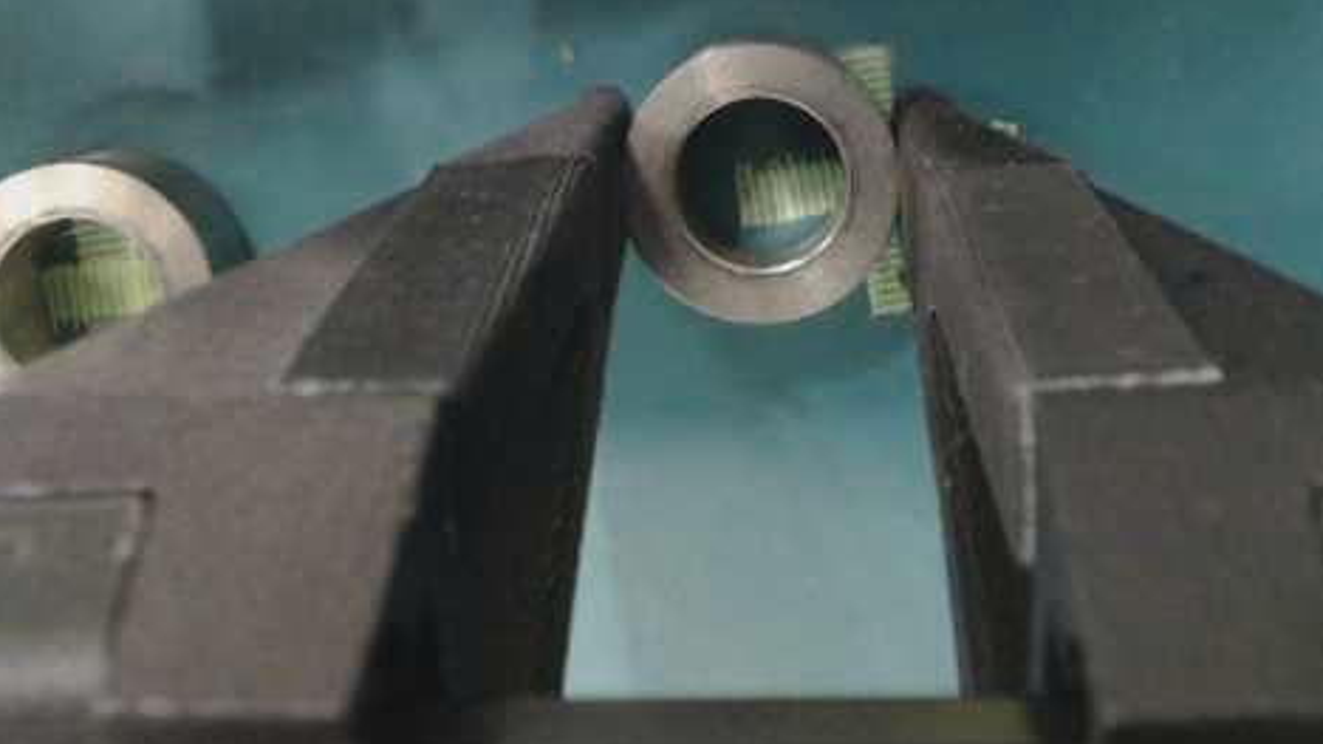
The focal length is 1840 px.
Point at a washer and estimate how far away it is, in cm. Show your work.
Position in the image: (727, 289)
Edges: (763, 43), (763, 323)
Span in pixels = 323 - 43 = 280 px
True span ≈ 2.6 cm
Distance from the camera = focal length × true span / span in pixels = 1840 × 2.6 / 280 = 17.1 cm
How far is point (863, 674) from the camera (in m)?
0.176
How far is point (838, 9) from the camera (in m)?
0.170
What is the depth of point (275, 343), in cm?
9.6
